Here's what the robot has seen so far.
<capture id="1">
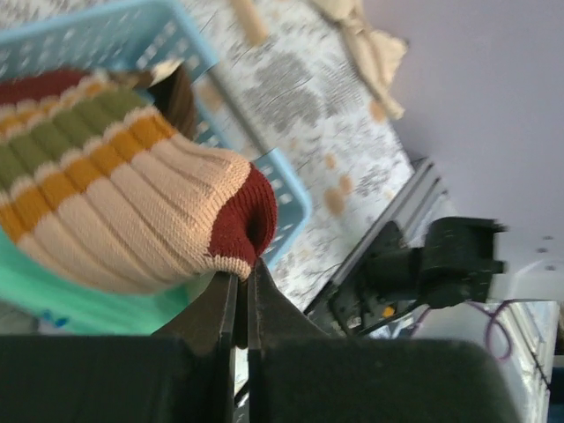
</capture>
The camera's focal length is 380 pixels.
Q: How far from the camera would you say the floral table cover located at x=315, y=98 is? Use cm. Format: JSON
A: {"result_cm": 51.6}
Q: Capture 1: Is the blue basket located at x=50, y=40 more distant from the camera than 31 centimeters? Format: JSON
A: {"result": false}
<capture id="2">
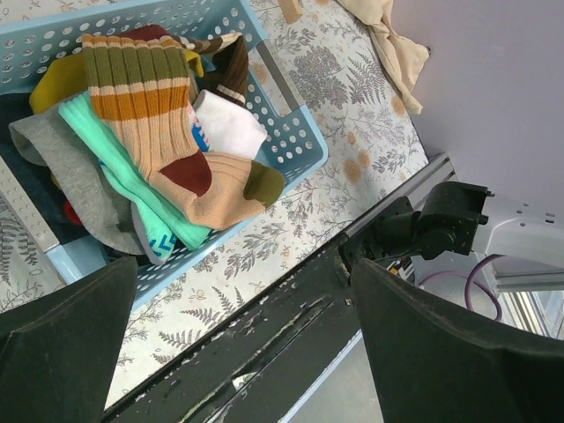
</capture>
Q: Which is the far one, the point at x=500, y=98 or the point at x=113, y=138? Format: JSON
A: {"result": "point at x=500, y=98"}
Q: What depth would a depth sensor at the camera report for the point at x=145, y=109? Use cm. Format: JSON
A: {"result_cm": 26.5}
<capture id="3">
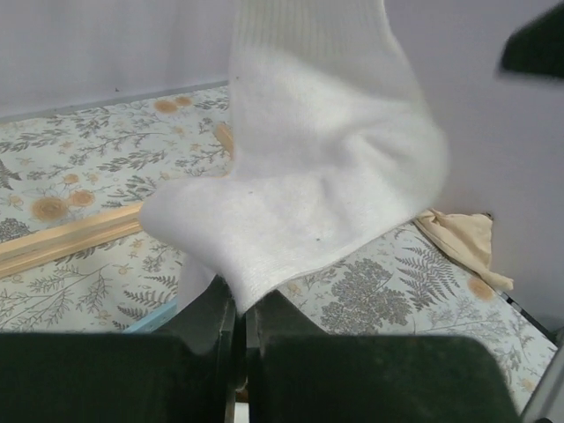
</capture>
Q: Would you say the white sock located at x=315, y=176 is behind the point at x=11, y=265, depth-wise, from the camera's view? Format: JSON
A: {"result": false}
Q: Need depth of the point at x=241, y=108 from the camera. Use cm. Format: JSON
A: {"result_cm": 15.1}
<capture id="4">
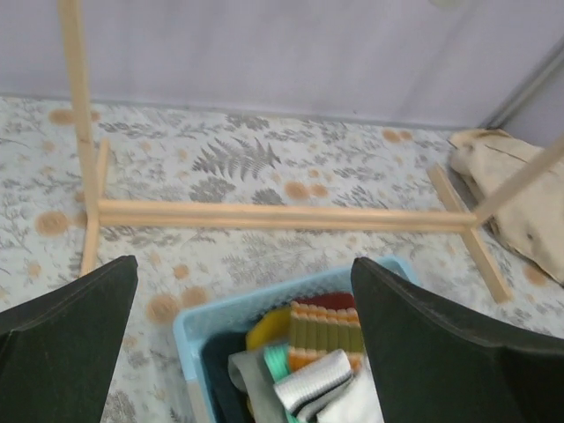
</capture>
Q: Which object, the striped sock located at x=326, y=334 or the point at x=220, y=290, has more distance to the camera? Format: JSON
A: {"result": "point at x=220, y=290"}
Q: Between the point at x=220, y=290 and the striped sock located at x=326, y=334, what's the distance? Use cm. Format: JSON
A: {"result_cm": 16.1}
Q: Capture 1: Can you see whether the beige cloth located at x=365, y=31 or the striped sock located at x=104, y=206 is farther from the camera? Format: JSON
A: {"result": "beige cloth"}
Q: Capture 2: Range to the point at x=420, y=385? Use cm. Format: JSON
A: {"result_cm": 9.2}
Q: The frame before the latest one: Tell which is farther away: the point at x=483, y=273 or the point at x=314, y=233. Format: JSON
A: {"result": "point at x=483, y=273"}
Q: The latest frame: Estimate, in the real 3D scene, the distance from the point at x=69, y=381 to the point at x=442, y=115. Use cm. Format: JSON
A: {"result_cm": 92.6}
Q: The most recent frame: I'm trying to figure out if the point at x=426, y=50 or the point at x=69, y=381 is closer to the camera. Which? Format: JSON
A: {"result": "point at x=69, y=381"}
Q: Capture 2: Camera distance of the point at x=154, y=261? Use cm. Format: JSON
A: {"result_cm": 30.2}
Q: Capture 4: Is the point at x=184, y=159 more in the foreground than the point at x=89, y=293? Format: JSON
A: {"result": false}
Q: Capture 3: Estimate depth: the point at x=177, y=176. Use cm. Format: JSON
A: {"result_cm": 55.1}
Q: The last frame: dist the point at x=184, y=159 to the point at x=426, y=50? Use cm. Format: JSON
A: {"result_cm": 48.9}
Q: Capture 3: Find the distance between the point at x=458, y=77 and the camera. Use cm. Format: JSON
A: {"result_cm": 62.4}
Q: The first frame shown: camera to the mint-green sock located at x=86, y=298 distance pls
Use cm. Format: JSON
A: {"result_cm": 16.5}
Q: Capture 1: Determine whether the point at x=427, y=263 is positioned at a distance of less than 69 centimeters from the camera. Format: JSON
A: {"result": true}
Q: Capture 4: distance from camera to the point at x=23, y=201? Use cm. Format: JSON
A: {"result_cm": 45.9}
